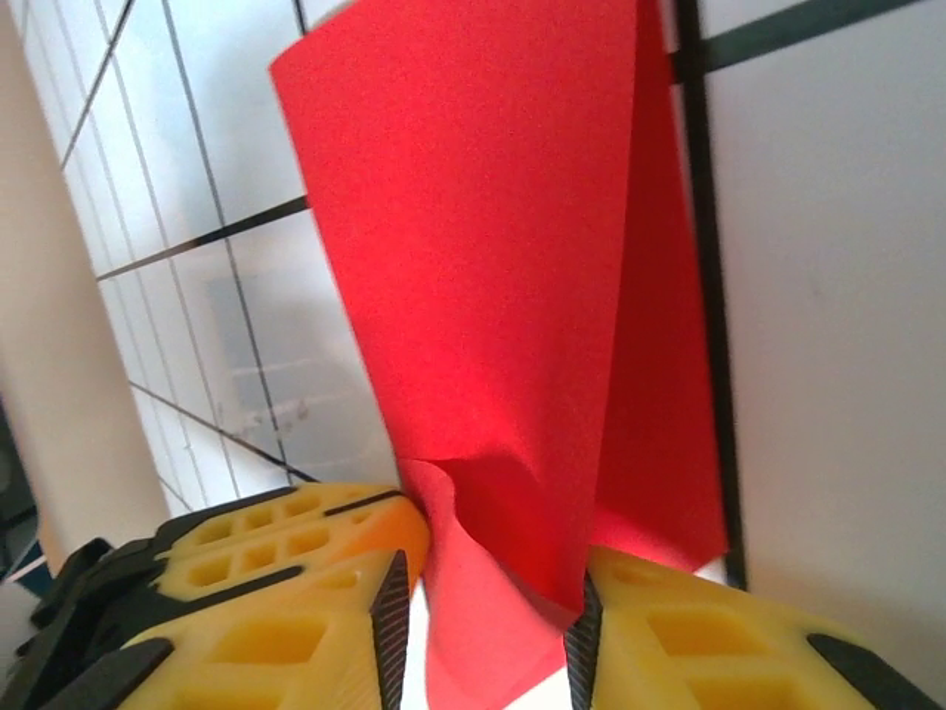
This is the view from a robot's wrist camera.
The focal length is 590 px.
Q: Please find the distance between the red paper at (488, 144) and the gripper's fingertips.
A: around 7 centimeters
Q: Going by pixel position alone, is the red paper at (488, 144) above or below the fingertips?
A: above
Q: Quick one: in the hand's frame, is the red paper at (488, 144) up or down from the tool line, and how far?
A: up 6 centimeters
